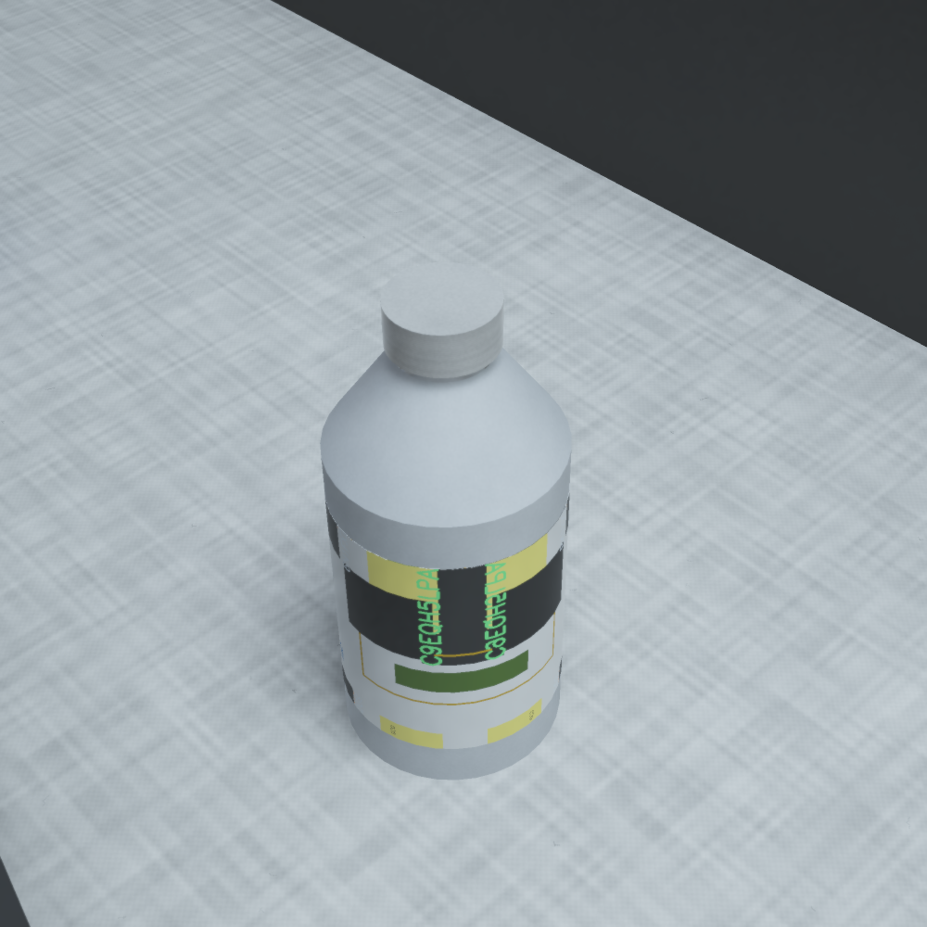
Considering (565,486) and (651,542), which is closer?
(565,486)

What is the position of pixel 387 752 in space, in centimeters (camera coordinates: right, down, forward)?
(-2.2, 8.5, 44.7)

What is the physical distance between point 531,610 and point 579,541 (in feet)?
0.366

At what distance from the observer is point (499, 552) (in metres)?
0.386

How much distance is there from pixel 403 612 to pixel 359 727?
0.069m

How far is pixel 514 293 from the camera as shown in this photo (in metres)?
0.623

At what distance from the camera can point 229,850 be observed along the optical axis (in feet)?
1.410

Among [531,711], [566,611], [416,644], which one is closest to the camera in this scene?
[416,644]

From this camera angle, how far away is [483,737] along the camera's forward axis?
0.435 meters

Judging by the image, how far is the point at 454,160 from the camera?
700 millimetres

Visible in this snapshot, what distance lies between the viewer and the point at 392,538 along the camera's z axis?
382mm

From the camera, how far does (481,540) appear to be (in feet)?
1.250

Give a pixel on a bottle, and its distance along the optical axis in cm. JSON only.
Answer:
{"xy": [448, 534], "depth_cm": 37.7}

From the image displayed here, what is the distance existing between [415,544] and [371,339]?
0.763ft

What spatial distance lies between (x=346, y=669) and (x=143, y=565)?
0.340 ft

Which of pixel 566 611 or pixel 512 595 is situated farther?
pixel 566 611

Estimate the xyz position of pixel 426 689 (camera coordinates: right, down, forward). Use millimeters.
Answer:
(-10, 62, 419)

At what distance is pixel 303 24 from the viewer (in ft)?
2.631
